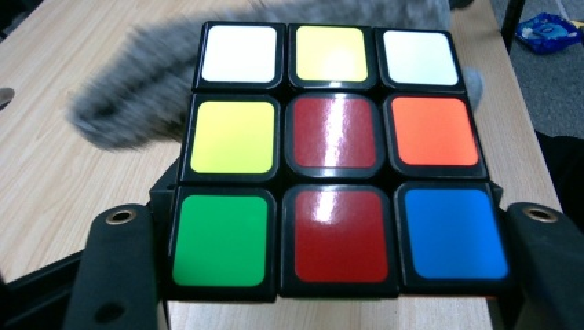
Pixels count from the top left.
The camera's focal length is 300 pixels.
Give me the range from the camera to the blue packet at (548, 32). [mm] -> Estimated at 1100 millimetres.
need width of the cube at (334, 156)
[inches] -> Close to 0.9 inches.
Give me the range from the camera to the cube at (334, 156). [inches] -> The depth is 2.9 inches.
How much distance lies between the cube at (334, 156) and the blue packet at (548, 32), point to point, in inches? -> Just about 58.1 inches.
